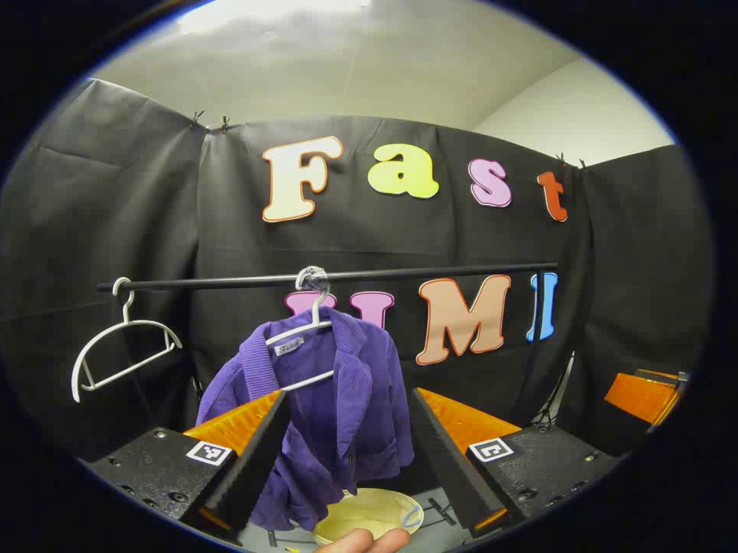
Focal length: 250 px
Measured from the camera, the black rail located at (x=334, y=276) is 33 cm away.
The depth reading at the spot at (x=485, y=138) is 75 cm.
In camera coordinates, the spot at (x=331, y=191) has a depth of 68 cm.
